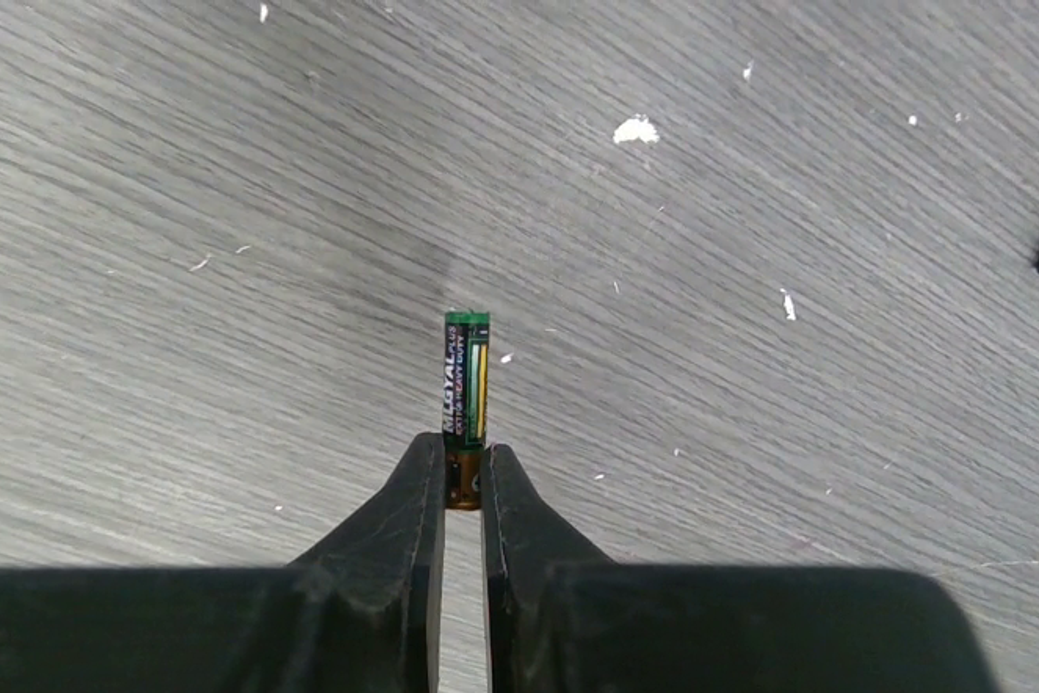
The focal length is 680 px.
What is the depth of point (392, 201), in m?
0.155
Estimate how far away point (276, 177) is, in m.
0.150
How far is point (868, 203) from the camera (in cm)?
16.8
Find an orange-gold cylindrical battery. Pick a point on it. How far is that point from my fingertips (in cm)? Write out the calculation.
Where the fingertips would meet: at (464, 455), depth: about 14.9 cm
Orange-gold cylindrical battery: at (467, 322), depth: about 13.7 cm
Ahead = object depth - fingertip depth = 13.7 - 14.9 = -1.2 cm
Right of the fingertips: about 0.1 cm
Down from the fingertips: about -2.8 cm
Distance = sqrt(ahead^2 + right^2 + down^2) = sqrt((-1.2)^2 + 0.1^2 + (-2.8)^2) = 3.0 cm
